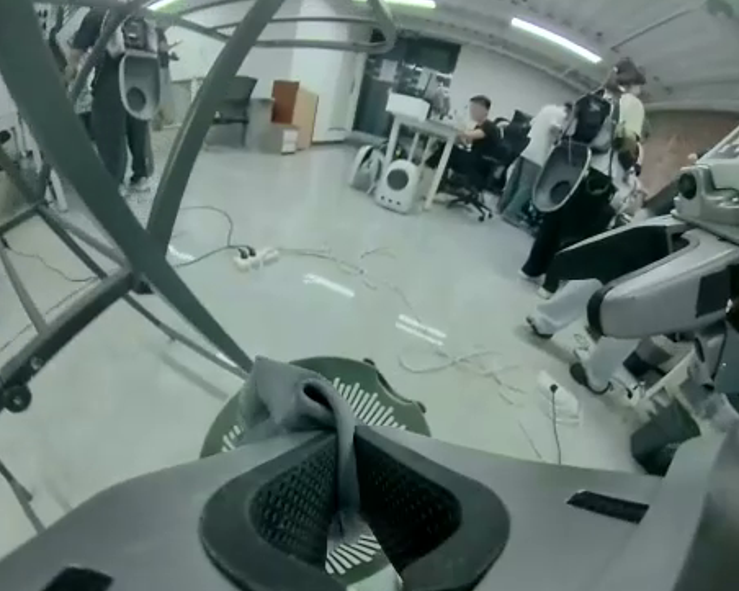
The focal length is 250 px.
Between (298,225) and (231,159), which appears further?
(231,159)

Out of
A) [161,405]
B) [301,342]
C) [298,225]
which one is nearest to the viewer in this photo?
[161,405]

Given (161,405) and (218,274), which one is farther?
(218,274)

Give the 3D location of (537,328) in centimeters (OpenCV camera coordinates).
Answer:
(87.7, 16.2, 117.8)

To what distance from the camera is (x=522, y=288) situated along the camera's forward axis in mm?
1592

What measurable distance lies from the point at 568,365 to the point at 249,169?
299.6cm

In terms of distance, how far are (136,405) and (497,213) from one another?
403.3 centimetres

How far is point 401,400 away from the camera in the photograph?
0.424m

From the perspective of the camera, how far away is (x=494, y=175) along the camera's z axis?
8.024ft

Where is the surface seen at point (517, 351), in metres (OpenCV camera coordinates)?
(0.690, 0.250, 1.062)

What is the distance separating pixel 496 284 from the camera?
1.529 m

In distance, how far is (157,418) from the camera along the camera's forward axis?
460 mm

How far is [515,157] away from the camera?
234.4cm

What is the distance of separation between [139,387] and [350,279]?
913mm

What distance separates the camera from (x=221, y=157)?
2.432 metres

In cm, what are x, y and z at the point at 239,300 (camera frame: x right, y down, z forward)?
(-49.0, 1.6, 85.6)

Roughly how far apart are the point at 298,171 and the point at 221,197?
115.1cm

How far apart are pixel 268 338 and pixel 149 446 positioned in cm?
47.2

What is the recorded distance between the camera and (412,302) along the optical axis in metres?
1.130

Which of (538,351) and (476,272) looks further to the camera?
(476,272)

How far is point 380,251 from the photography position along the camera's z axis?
1434mm

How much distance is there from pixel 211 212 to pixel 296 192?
0.767 metres

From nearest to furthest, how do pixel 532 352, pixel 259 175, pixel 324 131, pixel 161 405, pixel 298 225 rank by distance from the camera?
1. pixel 161 405
2. pixel 532 352
3. pixel 298 225
4. pixel 259 175
5. pixel 324 131
